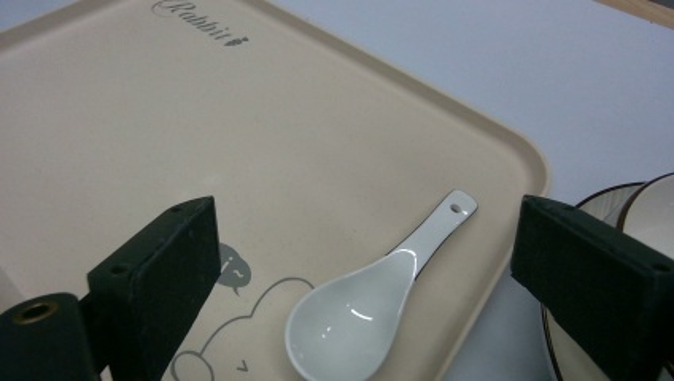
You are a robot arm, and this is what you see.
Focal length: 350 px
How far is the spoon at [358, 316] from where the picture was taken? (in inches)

6.5 inches

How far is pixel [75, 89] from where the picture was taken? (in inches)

9.6 inches

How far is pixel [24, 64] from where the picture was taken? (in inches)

10.1 inches

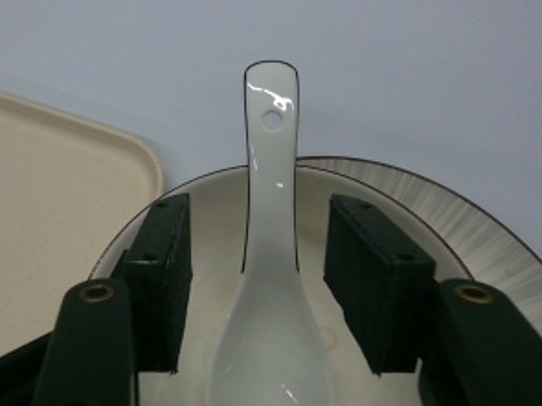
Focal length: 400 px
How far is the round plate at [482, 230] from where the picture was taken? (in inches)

6.9 inches

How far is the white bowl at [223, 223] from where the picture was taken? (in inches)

5.3 inches

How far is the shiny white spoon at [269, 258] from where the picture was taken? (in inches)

5.2 inches

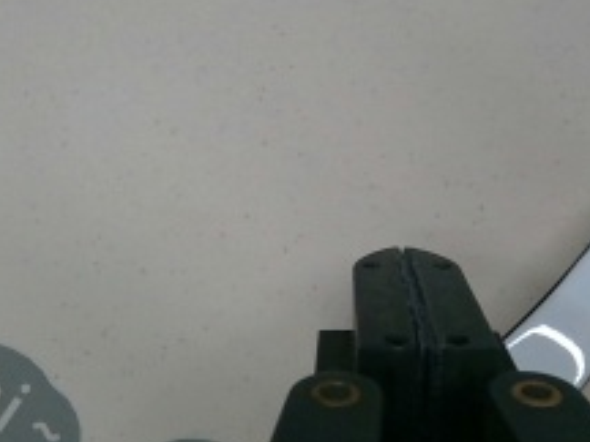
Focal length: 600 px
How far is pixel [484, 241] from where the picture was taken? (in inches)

4.6 inches

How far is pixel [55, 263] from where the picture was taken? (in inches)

5.0 inches

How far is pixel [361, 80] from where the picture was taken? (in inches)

5.2 inches

